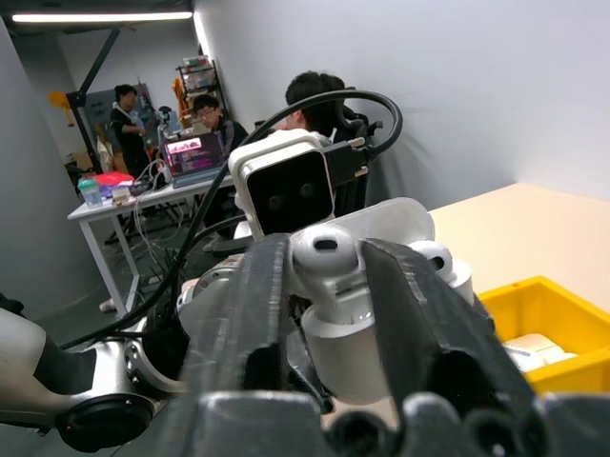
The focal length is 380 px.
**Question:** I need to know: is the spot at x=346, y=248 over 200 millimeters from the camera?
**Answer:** no

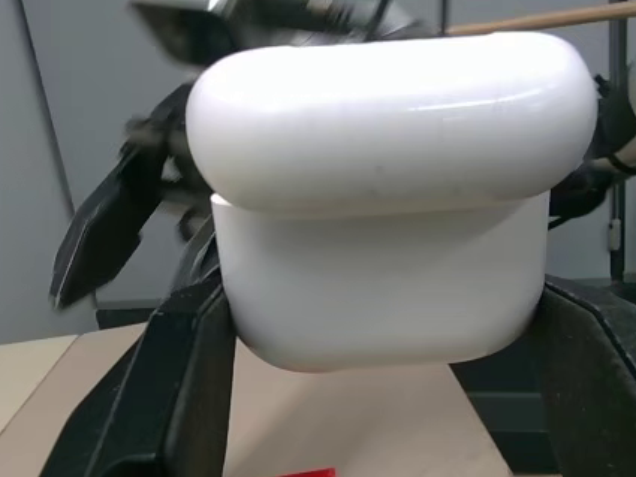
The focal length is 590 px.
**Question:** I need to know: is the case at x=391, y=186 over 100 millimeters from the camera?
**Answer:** no

